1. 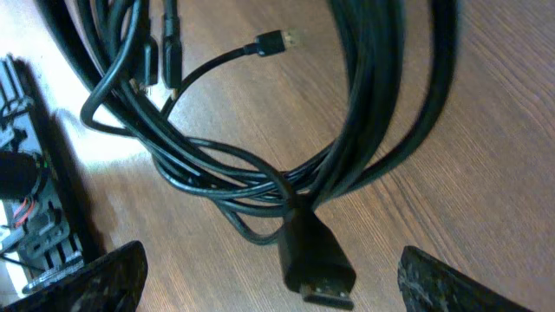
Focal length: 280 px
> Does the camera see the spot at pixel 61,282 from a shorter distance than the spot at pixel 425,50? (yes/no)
yes
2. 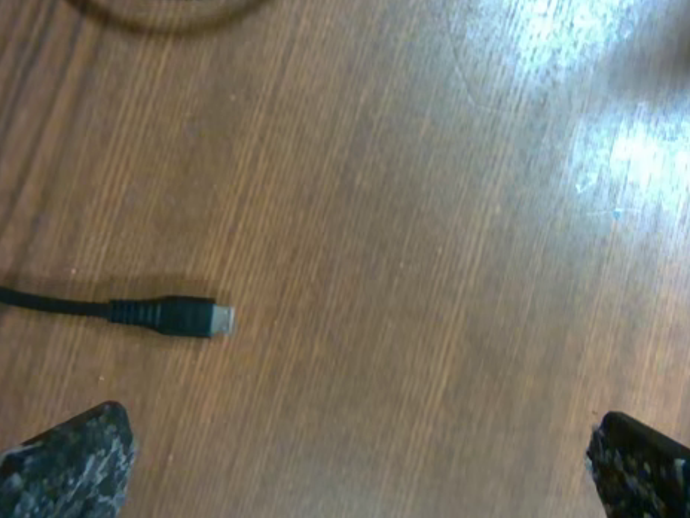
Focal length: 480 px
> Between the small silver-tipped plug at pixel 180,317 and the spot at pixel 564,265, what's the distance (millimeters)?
167
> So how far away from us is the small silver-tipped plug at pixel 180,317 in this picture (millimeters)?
188
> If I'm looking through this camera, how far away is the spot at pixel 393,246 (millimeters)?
206
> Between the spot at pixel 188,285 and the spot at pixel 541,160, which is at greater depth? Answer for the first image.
spot at pixel 188,285
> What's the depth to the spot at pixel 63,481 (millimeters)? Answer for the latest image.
74
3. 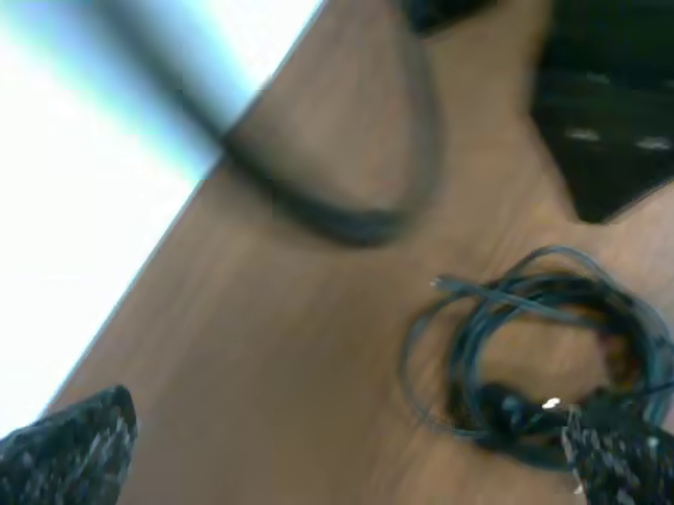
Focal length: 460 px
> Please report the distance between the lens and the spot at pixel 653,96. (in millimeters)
125
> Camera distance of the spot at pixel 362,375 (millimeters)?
405
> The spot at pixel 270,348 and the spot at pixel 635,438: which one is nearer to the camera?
spot at pixel 635,438
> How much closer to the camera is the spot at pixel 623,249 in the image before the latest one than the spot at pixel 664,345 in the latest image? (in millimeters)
89
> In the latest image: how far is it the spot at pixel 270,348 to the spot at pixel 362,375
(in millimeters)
107
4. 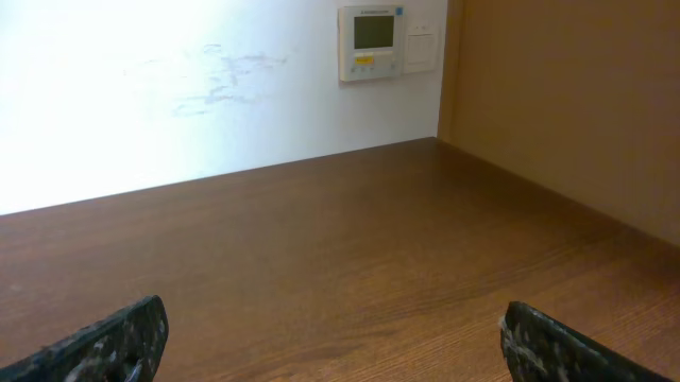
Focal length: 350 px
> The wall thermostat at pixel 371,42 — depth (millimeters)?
628
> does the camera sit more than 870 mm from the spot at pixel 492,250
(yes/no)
no
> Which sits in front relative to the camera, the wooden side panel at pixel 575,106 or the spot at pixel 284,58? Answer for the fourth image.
wooden side panel at pixel 575,106
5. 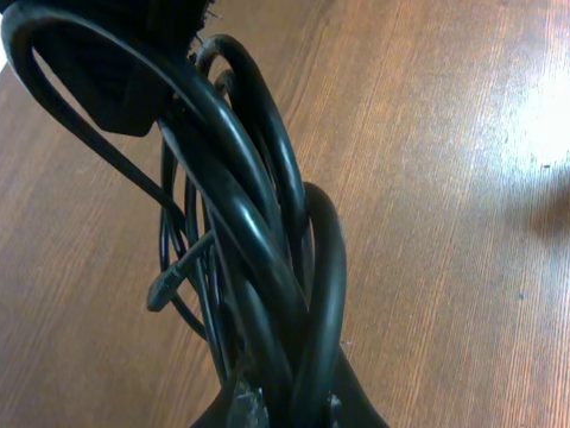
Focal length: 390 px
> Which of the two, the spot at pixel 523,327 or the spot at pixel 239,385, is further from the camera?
spot at pixel 523,327
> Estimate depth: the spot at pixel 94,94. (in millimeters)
104
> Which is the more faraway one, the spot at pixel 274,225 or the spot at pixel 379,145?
spot at pixel 379,145
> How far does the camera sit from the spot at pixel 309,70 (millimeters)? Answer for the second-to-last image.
609
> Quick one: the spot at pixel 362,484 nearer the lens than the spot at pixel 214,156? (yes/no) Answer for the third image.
yes
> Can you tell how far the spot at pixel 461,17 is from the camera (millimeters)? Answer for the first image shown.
301
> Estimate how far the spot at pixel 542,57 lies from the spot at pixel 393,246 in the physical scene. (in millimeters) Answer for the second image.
111
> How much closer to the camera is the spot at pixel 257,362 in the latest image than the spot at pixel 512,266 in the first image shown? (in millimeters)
180
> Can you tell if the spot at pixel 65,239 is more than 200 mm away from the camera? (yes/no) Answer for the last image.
yes
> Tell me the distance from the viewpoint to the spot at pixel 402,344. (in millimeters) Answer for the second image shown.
207
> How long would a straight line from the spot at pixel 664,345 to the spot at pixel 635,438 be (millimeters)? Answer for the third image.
298
